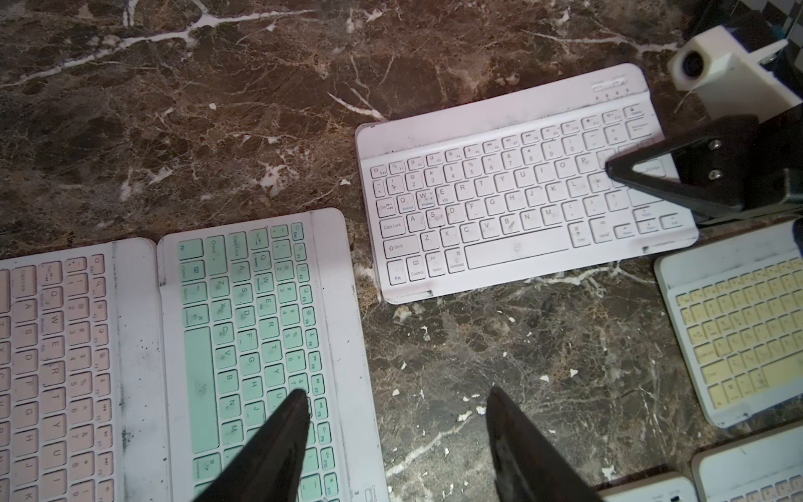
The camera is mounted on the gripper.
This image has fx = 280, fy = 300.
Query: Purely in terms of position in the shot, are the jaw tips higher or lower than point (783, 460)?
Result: higher
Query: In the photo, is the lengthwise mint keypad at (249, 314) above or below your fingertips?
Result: above
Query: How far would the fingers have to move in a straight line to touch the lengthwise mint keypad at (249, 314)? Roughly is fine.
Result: 7 in
